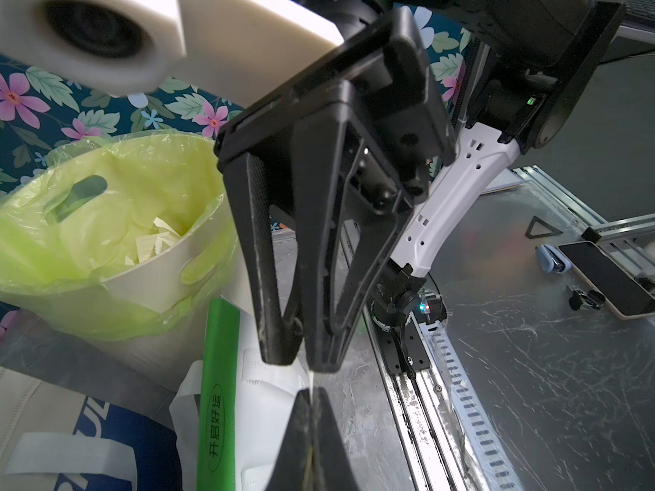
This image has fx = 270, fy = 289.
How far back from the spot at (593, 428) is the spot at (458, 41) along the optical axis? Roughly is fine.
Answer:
Approximately 15 cm
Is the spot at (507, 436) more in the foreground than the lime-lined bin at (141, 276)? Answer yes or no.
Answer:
No
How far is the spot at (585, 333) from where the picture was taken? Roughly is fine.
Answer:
Approximately 49 cm
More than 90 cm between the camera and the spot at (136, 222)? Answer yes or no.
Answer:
No
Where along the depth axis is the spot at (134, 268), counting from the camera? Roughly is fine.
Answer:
Approximately 23 cm
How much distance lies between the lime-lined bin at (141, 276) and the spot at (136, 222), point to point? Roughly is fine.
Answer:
Approximately 22 cm
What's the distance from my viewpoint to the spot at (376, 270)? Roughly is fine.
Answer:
Approximately 12 cm
